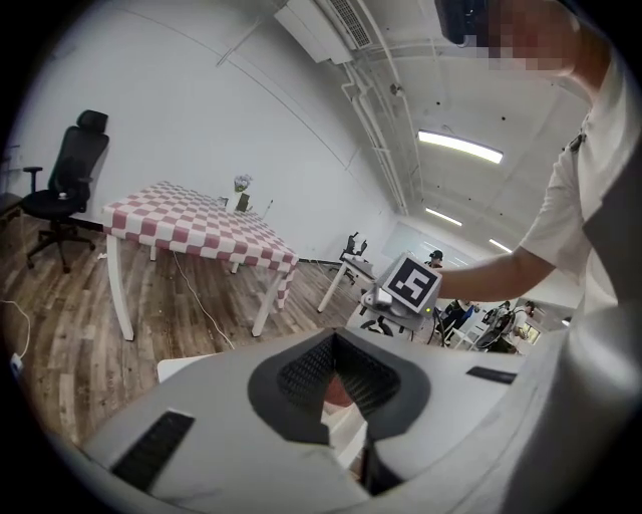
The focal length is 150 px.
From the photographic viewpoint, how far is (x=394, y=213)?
5189mm

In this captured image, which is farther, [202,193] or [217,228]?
[202,193]

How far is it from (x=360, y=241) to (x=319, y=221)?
1.418 meters

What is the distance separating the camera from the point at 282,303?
937 millimetres

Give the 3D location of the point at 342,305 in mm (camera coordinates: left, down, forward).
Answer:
(-186, 741, 2143)

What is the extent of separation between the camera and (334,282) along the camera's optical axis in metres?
1.721

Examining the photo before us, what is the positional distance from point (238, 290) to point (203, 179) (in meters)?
1.202

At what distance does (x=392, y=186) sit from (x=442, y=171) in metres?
1.368

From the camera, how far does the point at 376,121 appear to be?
5.995ft

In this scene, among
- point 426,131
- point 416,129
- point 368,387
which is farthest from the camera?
point 416,129

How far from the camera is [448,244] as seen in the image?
459.1 cm

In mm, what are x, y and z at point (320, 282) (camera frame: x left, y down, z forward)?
(156, 462, 2504)

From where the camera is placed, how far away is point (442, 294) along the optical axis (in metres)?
0.240

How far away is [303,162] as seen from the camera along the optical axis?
6.406 ft

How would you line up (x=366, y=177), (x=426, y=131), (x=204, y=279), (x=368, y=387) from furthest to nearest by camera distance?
1. (x=366, y=177)
2. (x=426, y=131)
3. (x=204, y=279)
4. (x=368, y=387)

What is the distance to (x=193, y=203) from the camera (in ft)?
2.471

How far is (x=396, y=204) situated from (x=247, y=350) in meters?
5.791

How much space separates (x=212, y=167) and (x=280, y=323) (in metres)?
1.705

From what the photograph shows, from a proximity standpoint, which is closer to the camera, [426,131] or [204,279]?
[204,279]

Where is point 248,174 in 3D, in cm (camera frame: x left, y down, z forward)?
(94.6, -94.0, 151.2)

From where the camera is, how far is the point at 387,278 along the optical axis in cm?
19.9

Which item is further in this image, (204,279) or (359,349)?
(204,279)

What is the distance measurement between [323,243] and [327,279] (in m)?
0.797
